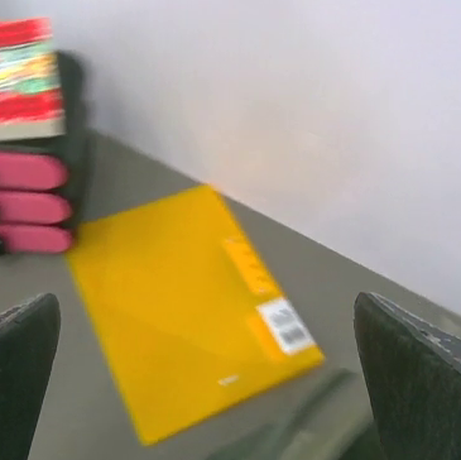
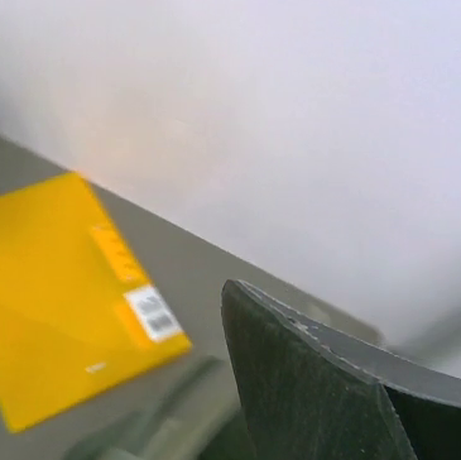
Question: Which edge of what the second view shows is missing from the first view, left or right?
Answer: right

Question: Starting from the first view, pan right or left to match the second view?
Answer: right

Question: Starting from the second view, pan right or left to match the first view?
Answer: left

